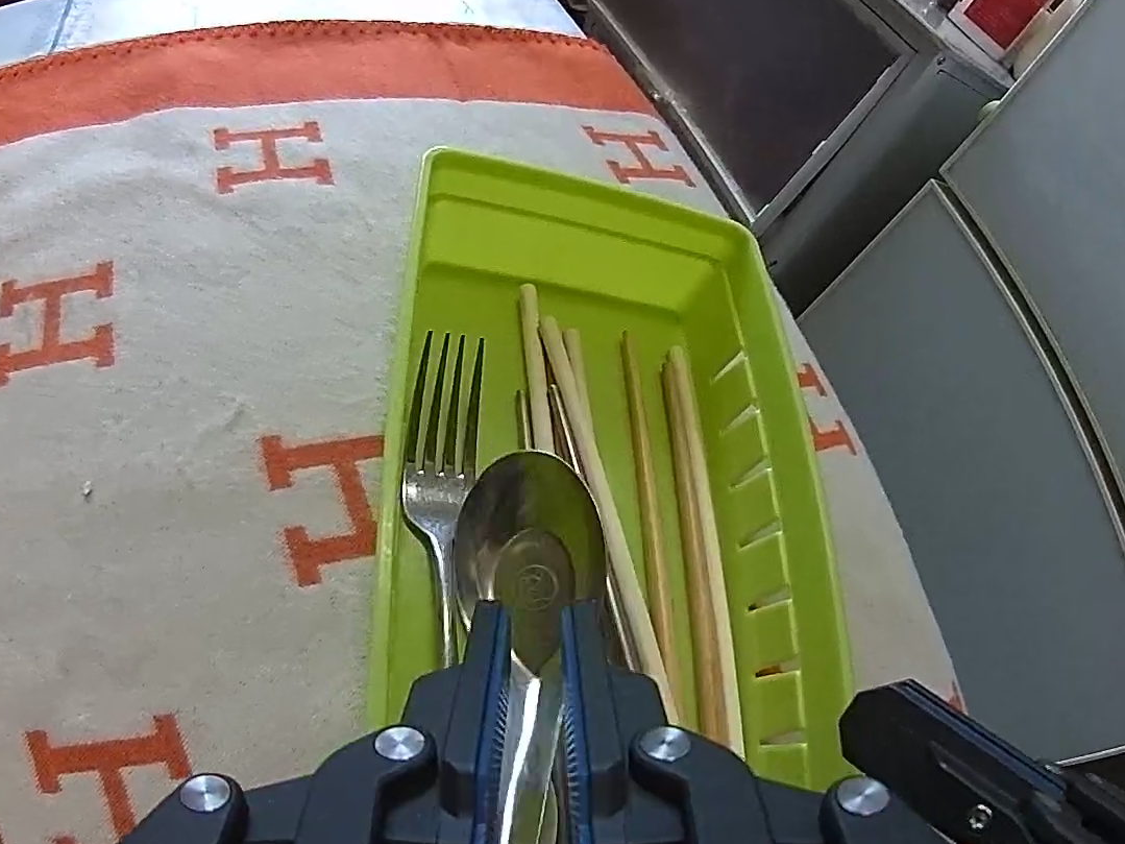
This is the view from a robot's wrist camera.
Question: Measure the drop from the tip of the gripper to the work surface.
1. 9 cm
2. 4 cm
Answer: 2

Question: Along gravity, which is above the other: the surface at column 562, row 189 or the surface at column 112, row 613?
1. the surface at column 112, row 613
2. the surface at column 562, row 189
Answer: 2

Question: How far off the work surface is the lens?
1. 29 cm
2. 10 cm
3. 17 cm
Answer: 3

